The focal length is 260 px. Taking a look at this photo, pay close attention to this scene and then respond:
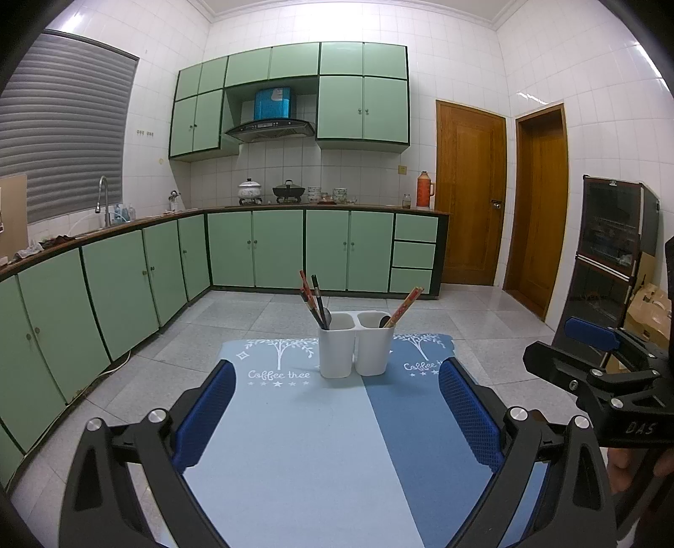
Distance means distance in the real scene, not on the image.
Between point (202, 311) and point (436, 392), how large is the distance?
6.332 ft

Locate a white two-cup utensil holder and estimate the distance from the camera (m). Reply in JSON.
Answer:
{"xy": [356, 350], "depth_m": 0.517}

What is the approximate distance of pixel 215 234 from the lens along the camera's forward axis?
2153 mm

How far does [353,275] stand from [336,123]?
1.33 metres

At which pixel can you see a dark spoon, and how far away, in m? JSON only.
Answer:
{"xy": [384, 321], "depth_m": 0.531}

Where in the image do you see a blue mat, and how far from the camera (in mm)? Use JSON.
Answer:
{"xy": [319, 442], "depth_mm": 360}

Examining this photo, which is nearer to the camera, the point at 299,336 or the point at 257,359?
the point at 257,359

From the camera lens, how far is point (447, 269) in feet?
8.83

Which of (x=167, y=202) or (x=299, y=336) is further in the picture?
(x=167, y=202)

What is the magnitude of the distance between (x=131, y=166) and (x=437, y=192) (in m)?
2.96

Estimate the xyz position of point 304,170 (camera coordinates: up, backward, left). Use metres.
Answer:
(1.177, -2.419, 0.327)

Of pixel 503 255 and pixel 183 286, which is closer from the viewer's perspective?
pixel 183 286

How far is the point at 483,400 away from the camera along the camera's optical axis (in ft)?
0.25

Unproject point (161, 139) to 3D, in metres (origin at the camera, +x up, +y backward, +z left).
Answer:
(1.468, -1.817, 1.738)

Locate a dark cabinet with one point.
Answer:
(610,252)

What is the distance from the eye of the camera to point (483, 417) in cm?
7.1

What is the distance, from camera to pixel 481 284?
2735mm

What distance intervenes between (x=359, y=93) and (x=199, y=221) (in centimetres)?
178.7

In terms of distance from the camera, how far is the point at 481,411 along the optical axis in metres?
0.07

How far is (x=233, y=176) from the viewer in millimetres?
2461

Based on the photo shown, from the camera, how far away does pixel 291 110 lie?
6.705ft
